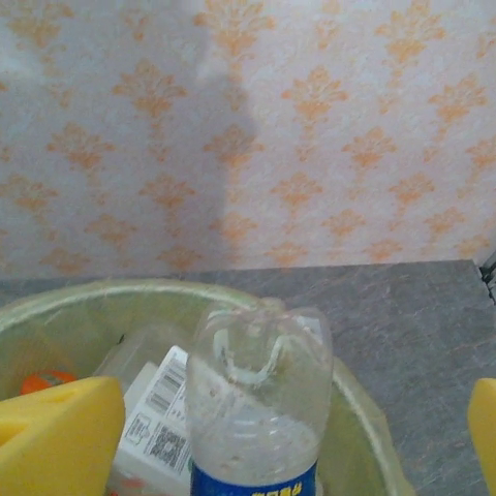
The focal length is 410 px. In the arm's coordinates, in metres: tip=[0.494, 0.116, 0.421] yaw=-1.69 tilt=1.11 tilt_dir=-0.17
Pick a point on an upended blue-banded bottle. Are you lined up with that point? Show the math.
Upended blue-banded bottle: pixel (269, 446)
Where the gripper would land if lowered vertically: (276, 458)
Offset right in the image ≈ -0.002 m
Offset up in the image ≈ 0.004 m
Image right, in the arm's axes = (cos(yaw), sin(yaw)) = (cos(-1.69), sin(-1.69)) = (-0.119, -0.993)
Image up, in the arm's axes = (-sin(yaw), cos(yaw)) = (0.993, -0.119)
Move = offset right * image right + offset up * image up = -0.002 * (-0.119, -0.993) + 0.004 * (0.993, -0.119) = (0.004, 0.002) m
Goal = tip + move = (0.494, 0.116) + (0.004, 0.002) = (0.498, 0.118) m
Distance to move = sqrt(0.004^2 + 0.002^2) = 0.004 m
Lined up (within 0.02 m)? 0.004 < 0.02, so yes
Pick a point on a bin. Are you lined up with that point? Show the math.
Bin: pixel (67, 328)
Where the gripper would land if lowered vertically: (276, 458)
Offset right in the image ≈ -0.121 m
Offset up in the image ≈ 0.075 m
Image right, in the arm's axes = (cos(yaw), sin(yaw)) = (cos(-1.69), sin(-1.69)) = (-0.119, -0.993)
Image up, in the arm's axes = (-sin(yaw), cos(yaw)) = (0.993, -0.119)
Move = offset right * image right + offset up * image up = -0.121 * (-0.119, -0.993) + 0.075 * (0.993, -0.119) = (0.089, 0.111) m
Goal = tip + move = (0.494, 0.116) + (0.089, 0.111) = (0.583, 0.227) m
Distance to move = sqrt(0.089^2 + 0.111^2) = 0.142 m
Lined up (within 0.02 m)? 0.142 >= 0.02, so no
